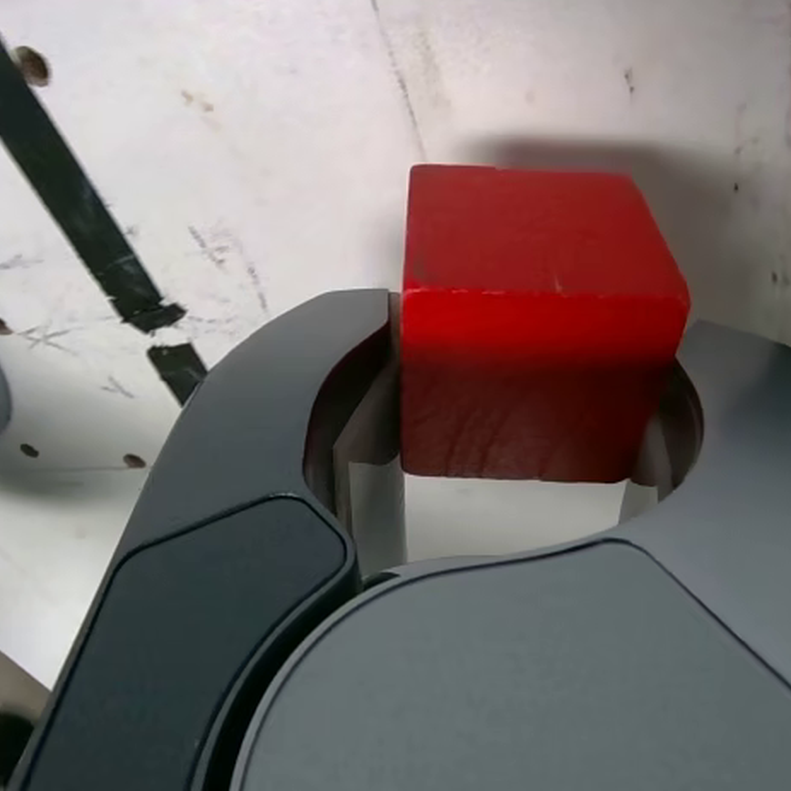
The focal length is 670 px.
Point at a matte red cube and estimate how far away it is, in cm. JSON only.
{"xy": [547, 299], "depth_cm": 8.7}
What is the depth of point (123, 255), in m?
0.197
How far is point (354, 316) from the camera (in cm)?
10.5
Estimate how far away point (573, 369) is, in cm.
9.3
